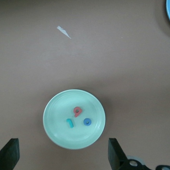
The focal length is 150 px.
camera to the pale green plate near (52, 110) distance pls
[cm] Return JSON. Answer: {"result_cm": 48.3}
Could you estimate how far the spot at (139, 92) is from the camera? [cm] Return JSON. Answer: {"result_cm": 50.9}
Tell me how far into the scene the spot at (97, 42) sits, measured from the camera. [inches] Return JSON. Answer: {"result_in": 18.8}
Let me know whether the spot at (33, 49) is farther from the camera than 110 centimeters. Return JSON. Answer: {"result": false}
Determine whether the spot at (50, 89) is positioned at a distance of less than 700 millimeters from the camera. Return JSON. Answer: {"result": true}
